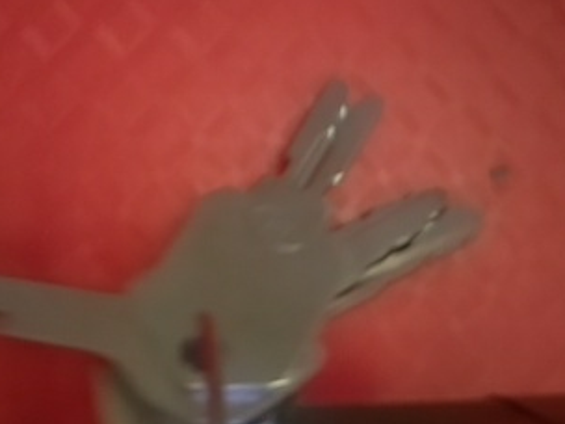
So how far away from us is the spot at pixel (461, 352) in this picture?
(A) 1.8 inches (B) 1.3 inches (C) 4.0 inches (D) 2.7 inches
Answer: (C)
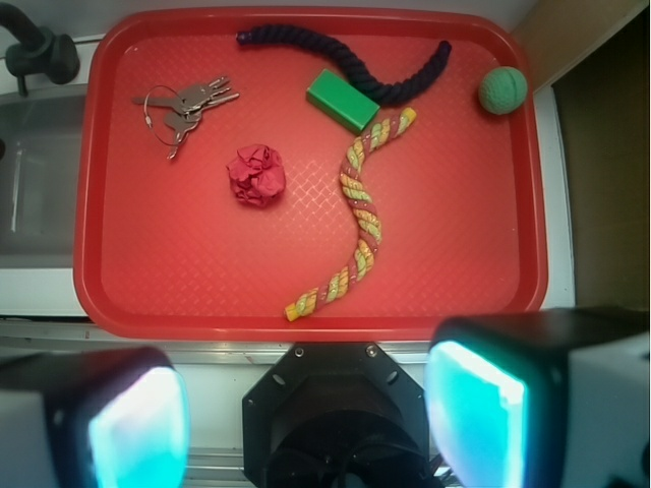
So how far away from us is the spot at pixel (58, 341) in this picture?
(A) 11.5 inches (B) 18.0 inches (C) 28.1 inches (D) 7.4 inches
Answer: (A)
